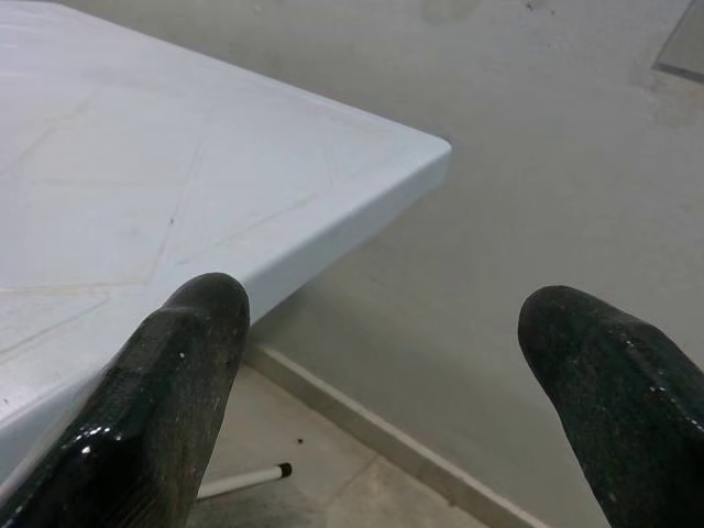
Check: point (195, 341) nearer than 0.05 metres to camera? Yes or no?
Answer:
No.
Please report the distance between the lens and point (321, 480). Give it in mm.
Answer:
Around 844 millimetres.
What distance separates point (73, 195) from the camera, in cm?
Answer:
Point (73, 195) sits about 28.0 centimetres away.
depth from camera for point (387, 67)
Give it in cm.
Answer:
Roughly 60.7 centimetres from the viewpoint.
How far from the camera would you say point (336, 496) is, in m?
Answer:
Its depth is about 0.828 metres.
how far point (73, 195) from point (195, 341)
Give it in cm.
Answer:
~26.7 centimetres
